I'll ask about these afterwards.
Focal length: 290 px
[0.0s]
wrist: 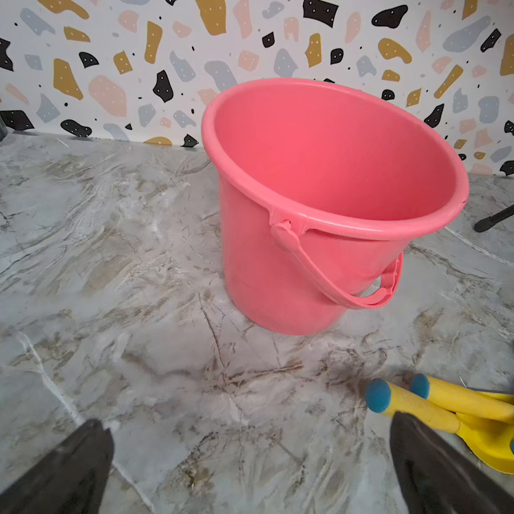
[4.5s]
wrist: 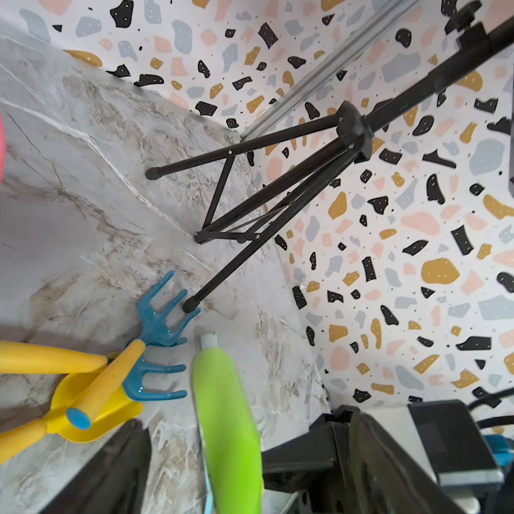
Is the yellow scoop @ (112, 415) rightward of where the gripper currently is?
nope
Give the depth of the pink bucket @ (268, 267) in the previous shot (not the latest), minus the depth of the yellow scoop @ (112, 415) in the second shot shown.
-9.1 cm
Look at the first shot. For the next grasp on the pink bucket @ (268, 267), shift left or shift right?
right
